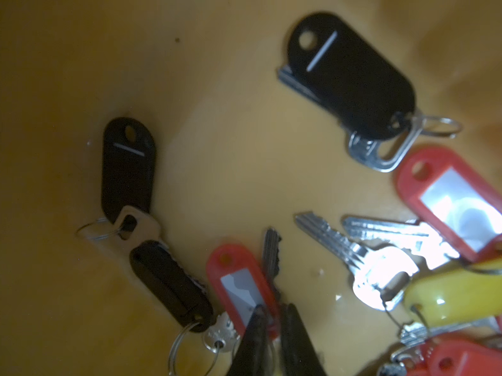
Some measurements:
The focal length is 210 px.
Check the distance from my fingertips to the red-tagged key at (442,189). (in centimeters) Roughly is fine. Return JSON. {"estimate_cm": 8}
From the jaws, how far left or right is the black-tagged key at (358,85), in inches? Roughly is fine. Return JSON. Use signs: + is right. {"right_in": 1}
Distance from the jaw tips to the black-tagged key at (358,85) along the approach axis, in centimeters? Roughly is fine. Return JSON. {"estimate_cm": 2}
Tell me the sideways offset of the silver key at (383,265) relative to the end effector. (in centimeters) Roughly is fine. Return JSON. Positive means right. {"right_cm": 4}
